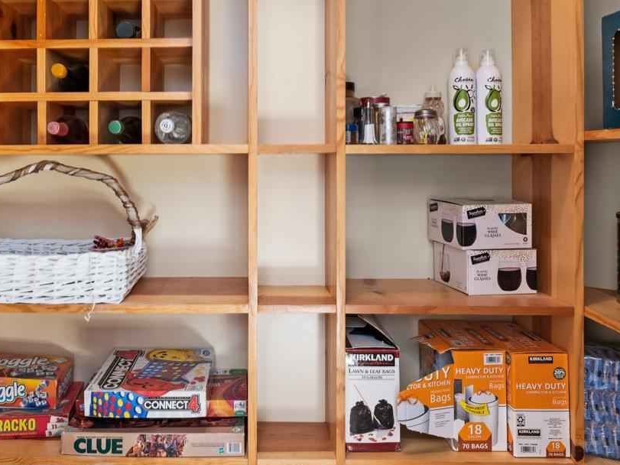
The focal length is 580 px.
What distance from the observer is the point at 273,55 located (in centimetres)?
158

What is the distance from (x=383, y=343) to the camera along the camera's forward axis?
1515mm

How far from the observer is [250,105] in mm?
1297

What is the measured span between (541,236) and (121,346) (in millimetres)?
1164

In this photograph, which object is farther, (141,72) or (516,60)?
(516,60)

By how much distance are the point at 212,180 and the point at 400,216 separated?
536 millimetres

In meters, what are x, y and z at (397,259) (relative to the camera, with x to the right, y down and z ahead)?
(0.23, 0.06, 1.70)

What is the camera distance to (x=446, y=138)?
5.27ft

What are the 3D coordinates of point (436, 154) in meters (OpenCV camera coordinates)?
(0.31, -0.21, 1.53)

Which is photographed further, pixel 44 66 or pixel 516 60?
pixel 516 60

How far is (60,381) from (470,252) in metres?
1.09

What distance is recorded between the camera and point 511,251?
5.07 ft

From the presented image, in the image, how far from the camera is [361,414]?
1.48 meters

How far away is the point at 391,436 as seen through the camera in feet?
4.91

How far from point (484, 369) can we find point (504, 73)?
795 mm

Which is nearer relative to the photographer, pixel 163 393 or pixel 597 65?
pixel 163 393

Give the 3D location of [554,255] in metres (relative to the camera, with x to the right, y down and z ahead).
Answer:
(0.58, 0.04, 1.54)

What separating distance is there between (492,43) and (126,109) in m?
1.05

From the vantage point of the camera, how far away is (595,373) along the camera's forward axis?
150cm

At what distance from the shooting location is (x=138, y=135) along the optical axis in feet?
4.53

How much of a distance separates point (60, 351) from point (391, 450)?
0.92 m
